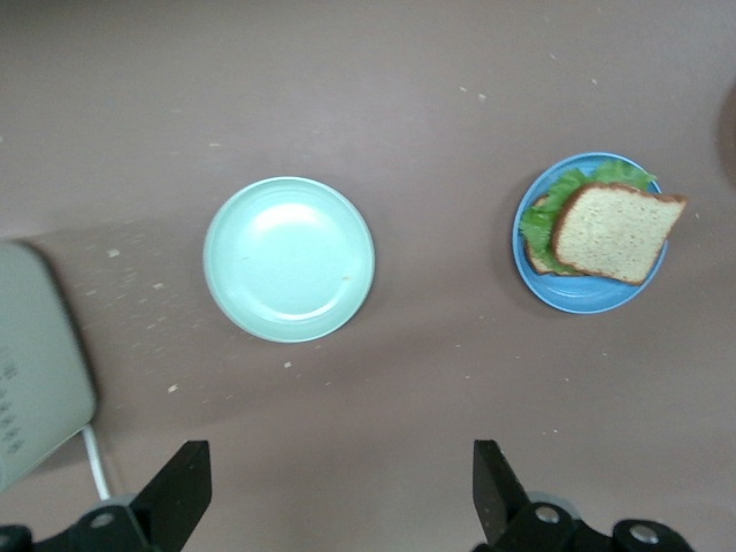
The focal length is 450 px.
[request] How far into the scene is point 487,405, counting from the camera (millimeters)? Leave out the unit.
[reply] 595
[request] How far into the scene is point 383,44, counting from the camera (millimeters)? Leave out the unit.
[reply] 513
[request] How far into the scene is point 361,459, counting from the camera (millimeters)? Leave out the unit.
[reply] 598
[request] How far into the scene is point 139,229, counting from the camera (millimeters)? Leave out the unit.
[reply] 531
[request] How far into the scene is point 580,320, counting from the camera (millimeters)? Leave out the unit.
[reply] 584
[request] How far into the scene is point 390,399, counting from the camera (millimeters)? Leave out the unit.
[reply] 586
